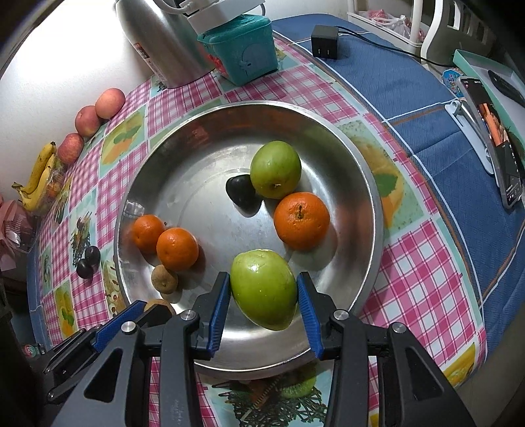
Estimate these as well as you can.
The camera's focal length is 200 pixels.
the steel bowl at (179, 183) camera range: 19.3 centimetres
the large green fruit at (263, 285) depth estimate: 10.2 centimetres
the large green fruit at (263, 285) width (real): 3.6 centimetres
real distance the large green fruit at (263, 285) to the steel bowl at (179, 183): 14.6 centimetres
